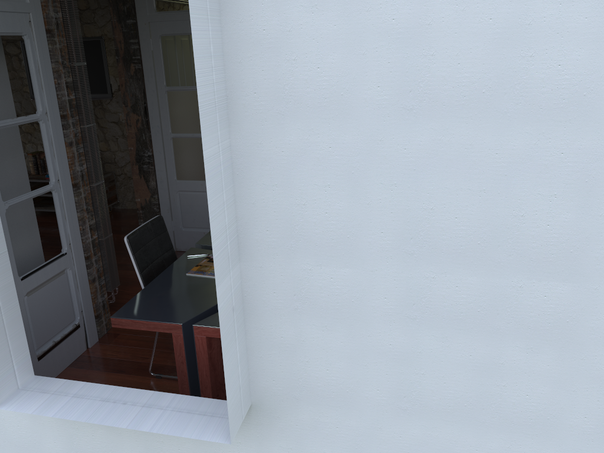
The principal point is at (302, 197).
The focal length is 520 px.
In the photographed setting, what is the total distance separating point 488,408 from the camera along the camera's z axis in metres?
1.71

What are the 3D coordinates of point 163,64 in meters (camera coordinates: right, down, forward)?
(-1.25, -1.20, 4.71)

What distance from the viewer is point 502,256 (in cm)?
155

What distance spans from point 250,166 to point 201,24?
1.50 feet

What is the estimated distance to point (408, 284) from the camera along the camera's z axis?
1649 millimetres

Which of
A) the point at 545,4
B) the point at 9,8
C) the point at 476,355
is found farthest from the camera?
the point at 9,8

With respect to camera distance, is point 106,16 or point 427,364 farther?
point 106,16

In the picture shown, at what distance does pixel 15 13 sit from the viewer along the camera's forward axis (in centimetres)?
288

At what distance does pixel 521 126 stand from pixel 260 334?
3.56 feet

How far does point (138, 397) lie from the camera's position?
1997 millimetres

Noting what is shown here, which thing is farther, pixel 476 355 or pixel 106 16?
pixel 106 16

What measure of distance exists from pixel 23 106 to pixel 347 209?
6.32m

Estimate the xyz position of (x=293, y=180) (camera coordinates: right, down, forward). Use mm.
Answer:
(-27, -54, 1641)

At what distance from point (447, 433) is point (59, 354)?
101 inches

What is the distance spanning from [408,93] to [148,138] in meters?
3.91

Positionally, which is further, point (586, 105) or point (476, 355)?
point (476, 355)

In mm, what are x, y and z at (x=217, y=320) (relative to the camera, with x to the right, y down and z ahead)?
(-418, 608, 2576)

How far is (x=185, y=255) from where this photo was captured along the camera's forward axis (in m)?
3.40

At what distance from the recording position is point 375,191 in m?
1.59

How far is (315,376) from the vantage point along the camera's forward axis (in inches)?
72.1

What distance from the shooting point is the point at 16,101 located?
663 centimetres

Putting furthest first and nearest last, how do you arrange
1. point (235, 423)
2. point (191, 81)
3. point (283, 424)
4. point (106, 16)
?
point (106, 16) → point (191, 81) → point (283, 424) → point (235, 423)

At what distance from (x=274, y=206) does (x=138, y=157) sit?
12.2 ft
